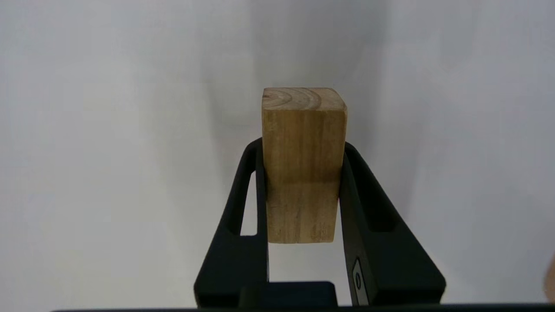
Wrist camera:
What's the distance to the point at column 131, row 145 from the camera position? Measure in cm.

15.1

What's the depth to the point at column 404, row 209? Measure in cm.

17.6

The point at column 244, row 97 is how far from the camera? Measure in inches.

5.6

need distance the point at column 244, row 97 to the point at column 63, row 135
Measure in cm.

9.9

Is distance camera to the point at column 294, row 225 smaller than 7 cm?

no

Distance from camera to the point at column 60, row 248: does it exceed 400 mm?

no

